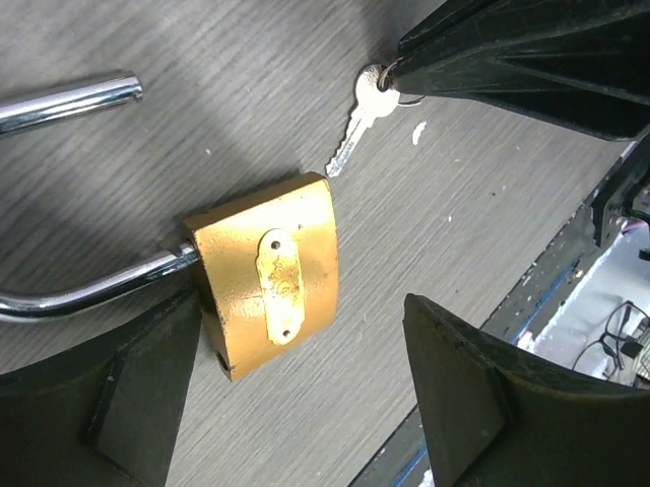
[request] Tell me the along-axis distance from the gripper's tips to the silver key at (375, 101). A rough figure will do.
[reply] Approx. 65 mm.
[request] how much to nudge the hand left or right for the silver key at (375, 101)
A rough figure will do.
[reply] 29 mm to the right.
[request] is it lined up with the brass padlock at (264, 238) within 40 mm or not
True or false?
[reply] True.
